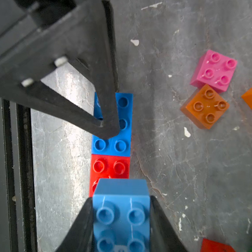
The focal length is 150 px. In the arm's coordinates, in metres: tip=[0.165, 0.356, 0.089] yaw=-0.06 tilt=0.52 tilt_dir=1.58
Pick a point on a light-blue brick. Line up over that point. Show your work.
Light-blue brick: at (121, 208)
Where the gripper would land: (121, 204)
Offset right in the image ≈ 0.001 m
Offset up in the image ≈ 0.005 m (as if seen from straight overhead; perspective puts the point's pixel below the landing spot)
Image right, in the arm's axes = (cos(yaw), sin(yaw)) = (cos(-0.06), sin(-0.06)) = (0.998, -0.060)
Image up, in the arm's axes = (-sin(yaw), cos(yaw)) = (0.060, 0.998)
Move = offset right × image right + offset up × image up = 0.001 × (0.998, -0.060) + 0.005 × (0.060, 0.998) = (0.001, 0.005) m
Goal = tip + move = (0.165, 0.356) + (0.001, 0.005) = (0.166, 0.361) m
Distance to move = √(0.001² + 0.005²) = 0.005 m
Lined up already (within 0.02 m)? 0.005 < 0.02, so yes
